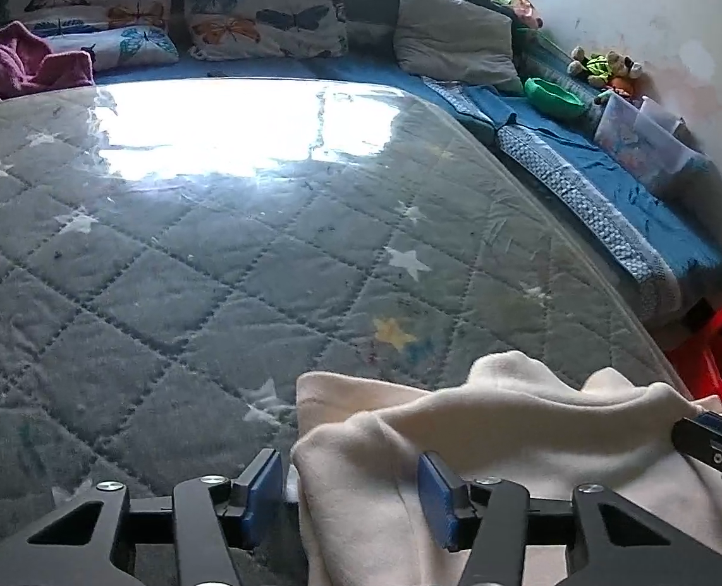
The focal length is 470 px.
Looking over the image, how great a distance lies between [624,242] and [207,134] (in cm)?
123.4

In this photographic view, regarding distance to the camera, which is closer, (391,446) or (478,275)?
(391,446)

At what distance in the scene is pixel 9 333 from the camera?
0.585ft

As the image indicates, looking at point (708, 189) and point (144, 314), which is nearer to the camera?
point (144, 314)

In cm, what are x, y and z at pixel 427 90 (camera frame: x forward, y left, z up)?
(160.8, -24.2, 74.9)

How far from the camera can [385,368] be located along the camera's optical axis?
22.5cm

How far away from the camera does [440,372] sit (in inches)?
9.15

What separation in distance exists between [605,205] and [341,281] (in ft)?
4.306

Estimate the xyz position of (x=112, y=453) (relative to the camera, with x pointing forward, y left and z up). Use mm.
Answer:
(157, 97, -60)

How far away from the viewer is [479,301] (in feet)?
0.924

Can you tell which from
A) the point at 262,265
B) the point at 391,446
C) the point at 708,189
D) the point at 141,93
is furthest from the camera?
the point at 708,189

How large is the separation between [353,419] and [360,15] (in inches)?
77.11

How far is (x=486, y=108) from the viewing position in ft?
5.330

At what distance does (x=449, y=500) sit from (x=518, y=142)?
1590 mm

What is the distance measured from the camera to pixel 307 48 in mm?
1572

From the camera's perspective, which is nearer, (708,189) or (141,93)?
(141,93)

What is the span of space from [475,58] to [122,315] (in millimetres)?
2022

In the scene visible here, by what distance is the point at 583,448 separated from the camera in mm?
182

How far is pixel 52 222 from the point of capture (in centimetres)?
23.6

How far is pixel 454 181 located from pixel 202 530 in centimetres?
35.7

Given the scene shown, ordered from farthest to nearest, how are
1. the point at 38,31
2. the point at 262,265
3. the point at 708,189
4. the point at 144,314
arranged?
1. the point at 708,189
2. the point at 38,31
3. the point at 262,265
4. the point at 144,314

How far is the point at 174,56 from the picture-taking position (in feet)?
4.184

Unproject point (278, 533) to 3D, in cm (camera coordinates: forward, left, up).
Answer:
(15.0, 2.9, -8.5)
